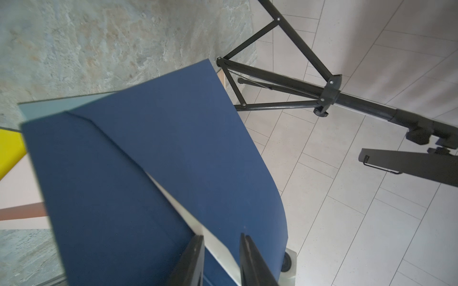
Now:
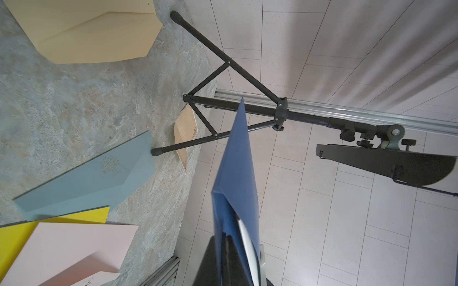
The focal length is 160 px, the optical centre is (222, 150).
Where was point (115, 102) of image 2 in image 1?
[142, 37]
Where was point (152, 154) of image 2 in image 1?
hidden
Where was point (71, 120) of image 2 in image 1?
[91, 38]
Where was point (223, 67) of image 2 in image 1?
[269, 26]
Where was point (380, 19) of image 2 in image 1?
out of view
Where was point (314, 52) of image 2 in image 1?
[393, 26]
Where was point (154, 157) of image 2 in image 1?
hidden
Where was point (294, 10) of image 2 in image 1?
out of view
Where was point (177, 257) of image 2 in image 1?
hidden
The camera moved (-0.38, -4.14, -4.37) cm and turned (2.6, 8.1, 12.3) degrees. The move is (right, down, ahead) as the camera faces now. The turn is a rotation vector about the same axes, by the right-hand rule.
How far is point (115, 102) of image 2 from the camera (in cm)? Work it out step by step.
In image 1: (142, 37)
Lens distortion: small, but non-square pixels can throw off triangulation
Depth ≈ 27.2 cm
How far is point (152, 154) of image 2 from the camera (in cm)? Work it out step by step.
In image 1: hidden, so can't triangulate
Depth ≈ 38.2 cm
